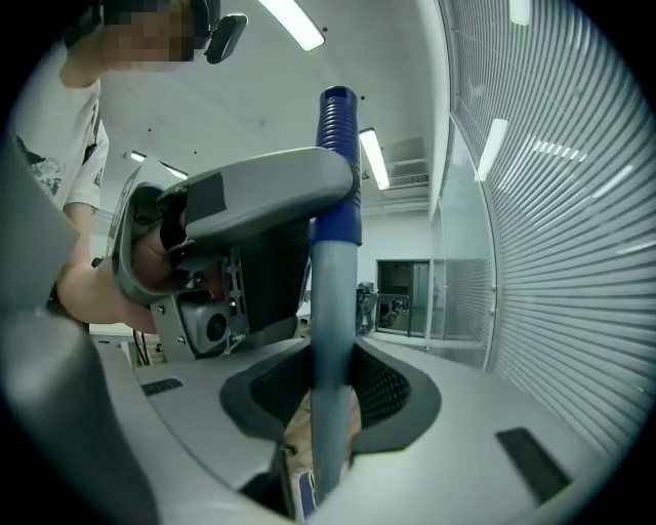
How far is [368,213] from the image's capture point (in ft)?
11.462

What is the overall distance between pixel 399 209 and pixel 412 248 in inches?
35.46

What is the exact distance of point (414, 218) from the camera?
3157 mm

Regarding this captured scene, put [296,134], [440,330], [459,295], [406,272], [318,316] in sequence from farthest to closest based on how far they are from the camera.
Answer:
[406,272]
[296,134]
[440,330]
[459,295]
[318,316]

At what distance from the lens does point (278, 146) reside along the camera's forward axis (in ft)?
7.726

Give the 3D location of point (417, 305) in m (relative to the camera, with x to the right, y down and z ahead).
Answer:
(2.007, 0.941, 3.293)

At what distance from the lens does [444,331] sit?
1557 mm

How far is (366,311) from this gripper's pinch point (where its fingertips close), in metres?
2.660

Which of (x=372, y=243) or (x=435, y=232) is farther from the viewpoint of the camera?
(x=372, y=243)

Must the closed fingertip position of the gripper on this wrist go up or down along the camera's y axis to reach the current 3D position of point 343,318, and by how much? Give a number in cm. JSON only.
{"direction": "up", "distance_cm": 2.0}

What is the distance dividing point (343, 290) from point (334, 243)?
1.14 inches

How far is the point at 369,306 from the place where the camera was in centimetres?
260.8

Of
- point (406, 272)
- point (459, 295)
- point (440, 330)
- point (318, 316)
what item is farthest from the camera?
point (406, 272)

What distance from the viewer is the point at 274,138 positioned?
7.196ft

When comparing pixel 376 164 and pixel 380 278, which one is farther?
pixel 380 278

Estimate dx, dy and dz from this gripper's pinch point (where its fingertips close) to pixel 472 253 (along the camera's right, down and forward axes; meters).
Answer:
(0.989, -0.131, 0.758)

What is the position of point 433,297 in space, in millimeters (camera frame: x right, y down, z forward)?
(2088, 682, 2829)

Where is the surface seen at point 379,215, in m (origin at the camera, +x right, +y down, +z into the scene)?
(1.155, -1.182, 3.548)

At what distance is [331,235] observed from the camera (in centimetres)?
9.1

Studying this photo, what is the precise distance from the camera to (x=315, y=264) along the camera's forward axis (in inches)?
3.72

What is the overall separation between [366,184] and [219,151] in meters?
2.973

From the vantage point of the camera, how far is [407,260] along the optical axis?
10.705ft

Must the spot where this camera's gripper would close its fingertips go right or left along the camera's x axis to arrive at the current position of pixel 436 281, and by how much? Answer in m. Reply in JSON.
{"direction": "right", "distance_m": 1.883}

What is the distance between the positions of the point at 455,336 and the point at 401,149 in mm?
3102

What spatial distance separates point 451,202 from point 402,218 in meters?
2.101

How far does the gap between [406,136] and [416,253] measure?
7.570ft

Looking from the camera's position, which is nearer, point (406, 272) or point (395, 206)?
point (395, 206)
